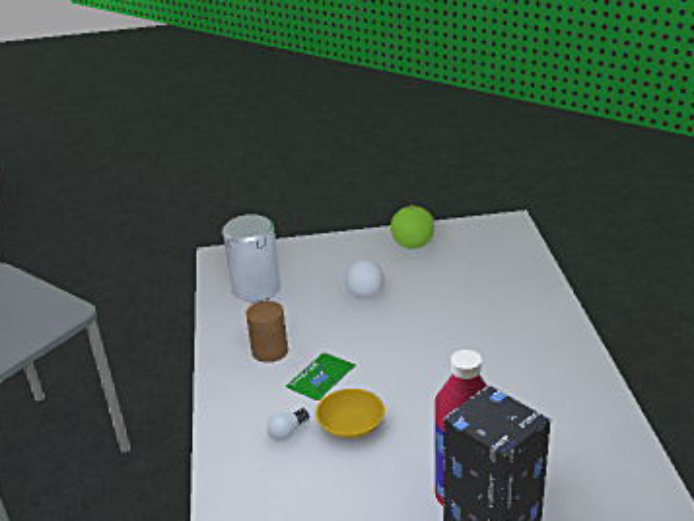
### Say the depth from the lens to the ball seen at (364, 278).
The ball seen at (364, 278) sits about 132.3 cm away.

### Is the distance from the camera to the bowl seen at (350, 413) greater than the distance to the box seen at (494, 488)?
Yes

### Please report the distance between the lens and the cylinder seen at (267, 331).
It's 121.6 cm away.

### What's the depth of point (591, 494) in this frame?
That's 101.0 cm.

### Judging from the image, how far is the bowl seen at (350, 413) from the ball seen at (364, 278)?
I'd say 24.4 cm.

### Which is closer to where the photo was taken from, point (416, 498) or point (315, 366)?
Point (416, 498) is closer to the camera.

